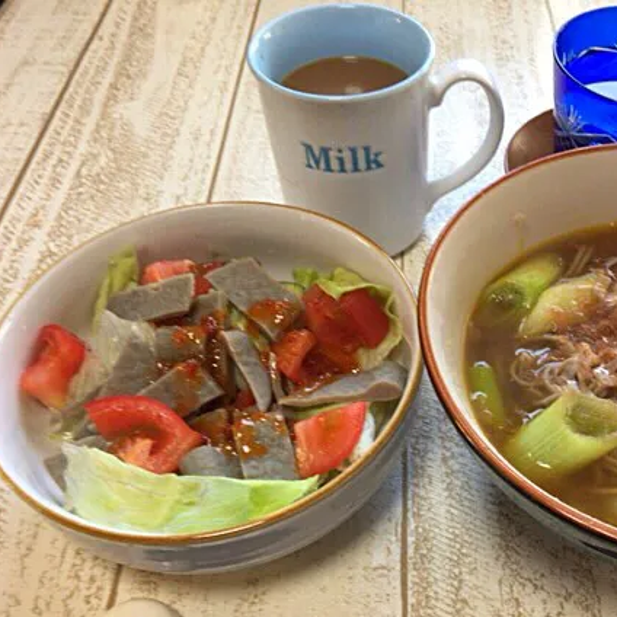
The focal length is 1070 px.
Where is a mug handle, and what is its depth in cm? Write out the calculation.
Location: (492, 131)
Edges: (456, 188), (472, 60)
Apparent size = √((472 - 456)² + (188 - 60)²) = 129 px
Physical size ≈ 5.5 cm
Distance = focal length × physical size / apparent size = 1070 × 5.5 / 129 = 45.6 cm
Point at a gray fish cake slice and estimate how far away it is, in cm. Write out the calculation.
Location: (355, 387)
Edges: (281, 403), (405, 377)
Apparent size = √((405 - 281)² + (403 - 377)²) = 127 px
Physical size ≈ 4.7 cm
Distance = focal length × physical size / apparent size = 1070 × 4.7 / 127 = 39.6 cm
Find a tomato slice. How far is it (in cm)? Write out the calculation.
Location: (143, 427)
Edges: (86, 403), (188, 451)
Apparent size = √((188 - 86)² + (451 - 403)²) = 113 px
Physical size ≈ 4.1 cm
Distance = focal length × physical size / apparent size = 1070 × 4.1 / 113 = 38.8 cm
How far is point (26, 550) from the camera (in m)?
0.39
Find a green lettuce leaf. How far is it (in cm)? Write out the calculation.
Location: (168, 496)
Edges: (69, 488), (307, 494)
Apparent size = √((307 - 69)² + (494 - 488)²) = 238 px
Physical size ≈ 8.1 cm
Distance = focal length × physical size / apparent size = 1070 × 8.1 / 238 = 36.4 cm
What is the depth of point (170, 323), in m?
0.43
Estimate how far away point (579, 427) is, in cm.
38.5
